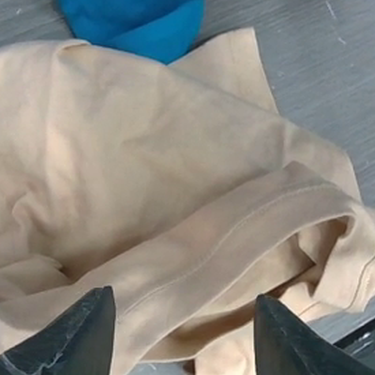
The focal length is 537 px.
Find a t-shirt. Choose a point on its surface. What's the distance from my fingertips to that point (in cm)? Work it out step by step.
Where the fingertips would meet: pixel (181, 302), depth ≈ 14.9 cm
T-shirt: pixel (123, 184), depth ≈ 33.0 cm
Ahead = object depth - fingertip depth = 33.0 - 14.9 = 18.1 cm
Right of the fingertips ≈ -3.9 cm
Down from the fingertips ≈ -5.2 cm
Straight-line distance = √(ahead² + right² + down²) = √(18.1² + (-3.9)² + (-5.2)²) = 19.2 cm
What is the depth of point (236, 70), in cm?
41.4
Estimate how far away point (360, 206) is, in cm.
28.3
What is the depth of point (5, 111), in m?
0.315
